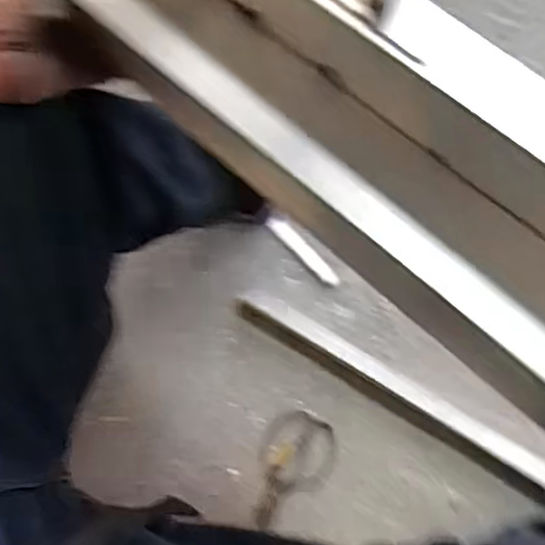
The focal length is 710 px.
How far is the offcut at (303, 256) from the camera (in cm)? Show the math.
Edge pixels: (268, 216), (337, 286)
True span ≈ 14.1 cm
Apparent span = √((337 - 268)² + (286 - 216)²) = 98 px
Distance from the camera = focal length × true span / apparent span = 710 × 14.1 / 98 = 102.2 cm
